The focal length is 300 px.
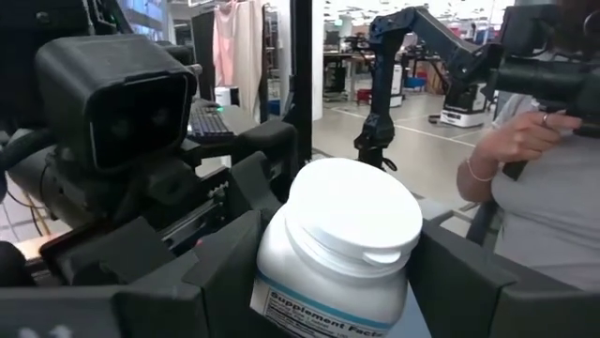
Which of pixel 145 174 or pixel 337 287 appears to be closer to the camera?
pixel 337 287

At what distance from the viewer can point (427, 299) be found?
0.278 feet

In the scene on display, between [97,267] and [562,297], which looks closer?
[562,297]

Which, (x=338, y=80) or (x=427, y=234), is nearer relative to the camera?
(x=427, y=234)

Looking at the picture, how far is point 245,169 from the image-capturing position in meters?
0.16

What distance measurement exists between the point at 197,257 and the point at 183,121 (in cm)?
8.7

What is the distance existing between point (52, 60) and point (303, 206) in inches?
4.27

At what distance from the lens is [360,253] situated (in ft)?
0.26

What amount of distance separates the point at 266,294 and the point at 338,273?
0.03 m

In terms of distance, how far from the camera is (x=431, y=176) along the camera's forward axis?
2639mm

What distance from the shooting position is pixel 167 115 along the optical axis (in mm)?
131

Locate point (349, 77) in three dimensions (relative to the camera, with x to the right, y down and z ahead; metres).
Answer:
(0.654, -1.328, 4.263)

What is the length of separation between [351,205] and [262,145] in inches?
4.12

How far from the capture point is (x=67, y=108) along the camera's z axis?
4.45 inches

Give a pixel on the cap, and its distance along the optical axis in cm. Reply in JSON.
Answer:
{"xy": [354, 205], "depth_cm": 9.0}

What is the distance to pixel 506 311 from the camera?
57mm

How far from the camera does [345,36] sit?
413.3 centimetres

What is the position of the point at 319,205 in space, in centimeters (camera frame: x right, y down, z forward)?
(0.5, 0.9, 8.7)
